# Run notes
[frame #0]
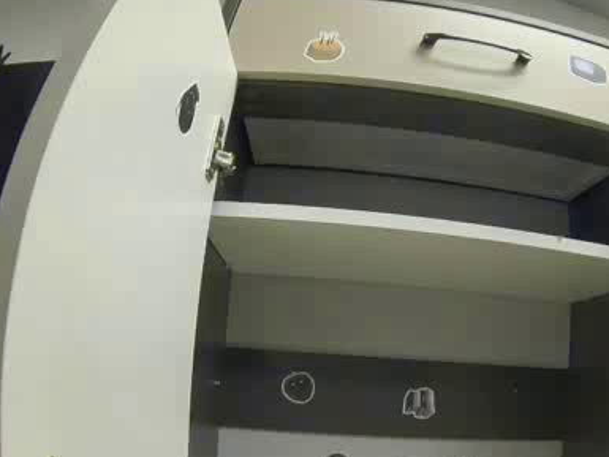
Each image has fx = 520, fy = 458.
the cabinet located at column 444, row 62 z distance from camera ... 51.7 centimeters
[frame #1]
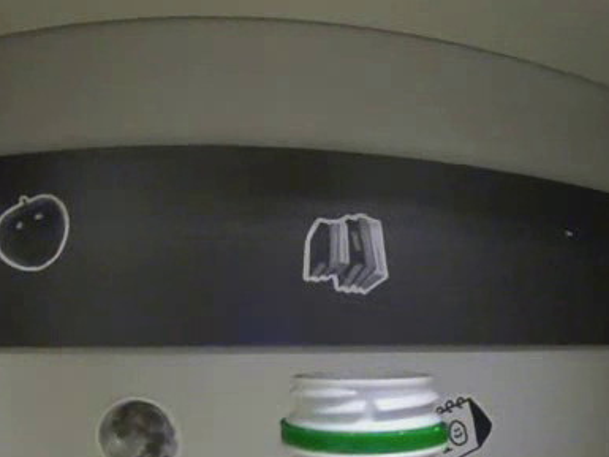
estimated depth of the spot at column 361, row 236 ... 26.4 centimeters
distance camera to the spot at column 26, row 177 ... 25.1 centimeters
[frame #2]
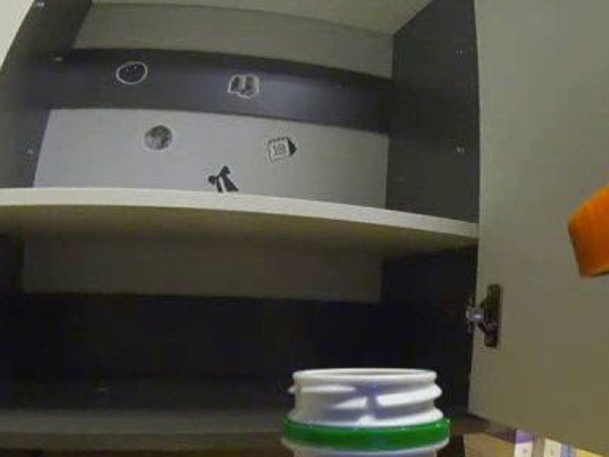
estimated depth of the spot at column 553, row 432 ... 31.1 centimeters
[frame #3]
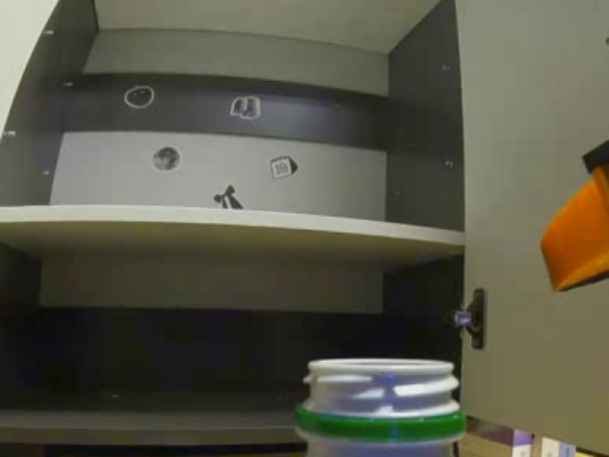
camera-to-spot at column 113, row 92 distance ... 73.6 centimeters
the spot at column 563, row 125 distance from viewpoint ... 36.7 centimeters
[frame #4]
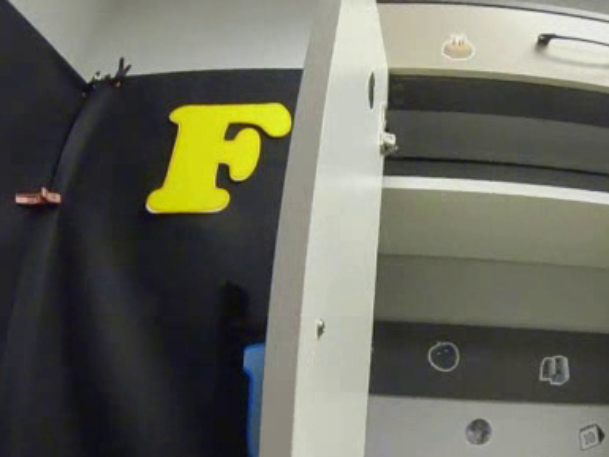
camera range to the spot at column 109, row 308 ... 91.1 centimeters
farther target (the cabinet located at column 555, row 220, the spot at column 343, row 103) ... the cabinet located at column 555, row 220
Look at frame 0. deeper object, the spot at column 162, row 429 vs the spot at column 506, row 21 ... the spot at column 506, row 21
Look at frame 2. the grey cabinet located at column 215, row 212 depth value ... 41.2 centimeters
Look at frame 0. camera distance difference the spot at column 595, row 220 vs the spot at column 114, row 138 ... 39.9 centimeters
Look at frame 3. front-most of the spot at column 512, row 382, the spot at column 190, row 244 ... the spot at column 512, row 382
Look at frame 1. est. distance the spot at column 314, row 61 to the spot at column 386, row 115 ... 6.0 centimeters
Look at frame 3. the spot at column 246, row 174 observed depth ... 74.9 centimeters
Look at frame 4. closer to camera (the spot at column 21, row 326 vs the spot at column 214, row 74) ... the spot at column 21, row 326
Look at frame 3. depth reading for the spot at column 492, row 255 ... 43.9 centimeters
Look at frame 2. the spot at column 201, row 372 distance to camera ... 61.2 centimeters
